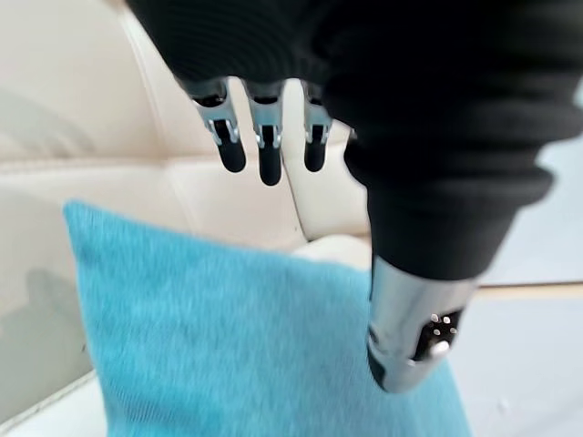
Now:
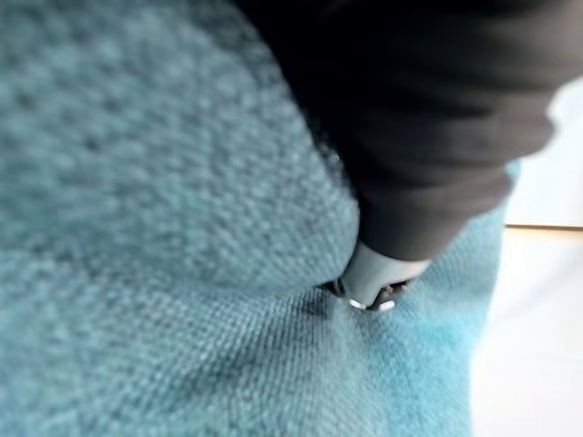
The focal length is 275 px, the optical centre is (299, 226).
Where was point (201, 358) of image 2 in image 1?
out of view
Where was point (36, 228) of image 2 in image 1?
out of view
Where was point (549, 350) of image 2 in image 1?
out of view
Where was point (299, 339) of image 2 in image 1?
out of view
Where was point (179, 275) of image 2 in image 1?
out of view
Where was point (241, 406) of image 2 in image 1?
out of view
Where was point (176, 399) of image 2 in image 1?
out of view
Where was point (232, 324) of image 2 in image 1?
out of view
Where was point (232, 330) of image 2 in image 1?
out of view
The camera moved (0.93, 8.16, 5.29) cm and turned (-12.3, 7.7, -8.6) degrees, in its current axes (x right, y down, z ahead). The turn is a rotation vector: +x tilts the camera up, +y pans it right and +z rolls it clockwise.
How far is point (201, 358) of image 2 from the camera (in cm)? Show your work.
In image 1: out of view, so can't triangulate
Depth ~ 6.7 cm
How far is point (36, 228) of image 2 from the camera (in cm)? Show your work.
In image 1: out of view, so can't triangulate
Depth ~ 4.9 cm
